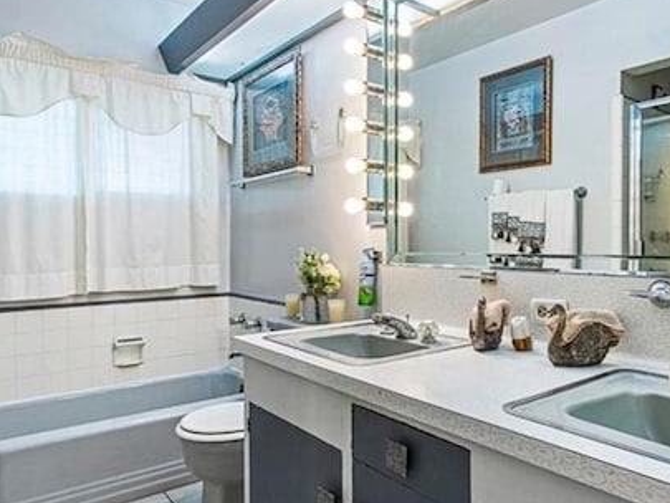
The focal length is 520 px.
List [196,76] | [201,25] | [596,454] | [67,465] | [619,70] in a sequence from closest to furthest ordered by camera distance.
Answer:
[596,454] → [619,70] → [67,465] → [201,25] → [196,76]

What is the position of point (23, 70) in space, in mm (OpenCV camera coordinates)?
(-1519, -897, 2754)

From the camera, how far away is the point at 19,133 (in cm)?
280

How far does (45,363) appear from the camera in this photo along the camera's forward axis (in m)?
2.90

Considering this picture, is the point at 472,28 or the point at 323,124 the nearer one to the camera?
the point at 472,28

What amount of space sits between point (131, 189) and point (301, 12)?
54.5 inches

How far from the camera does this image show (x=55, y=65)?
2835 mm

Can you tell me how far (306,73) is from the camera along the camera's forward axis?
107 inches

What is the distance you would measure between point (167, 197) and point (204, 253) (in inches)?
15.7

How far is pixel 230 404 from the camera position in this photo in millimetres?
2392

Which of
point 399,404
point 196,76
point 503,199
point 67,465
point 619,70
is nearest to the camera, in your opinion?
point 399,404

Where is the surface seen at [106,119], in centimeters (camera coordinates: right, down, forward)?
(-124, -72, 301)

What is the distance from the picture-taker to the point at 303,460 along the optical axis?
146 centimetres

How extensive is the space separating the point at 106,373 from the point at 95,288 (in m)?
0.48

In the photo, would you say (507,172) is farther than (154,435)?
No

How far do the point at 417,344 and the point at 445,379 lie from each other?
0.51 metres

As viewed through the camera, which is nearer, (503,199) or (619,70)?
(619,70)

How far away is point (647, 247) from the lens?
134cm

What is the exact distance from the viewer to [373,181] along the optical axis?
7.47ft

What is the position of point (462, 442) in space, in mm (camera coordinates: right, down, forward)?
(243, 362, 974)

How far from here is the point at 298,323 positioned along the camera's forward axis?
245cm

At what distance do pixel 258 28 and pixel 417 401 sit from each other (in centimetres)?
224

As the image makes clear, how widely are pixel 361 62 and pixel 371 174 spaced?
0.52 meters
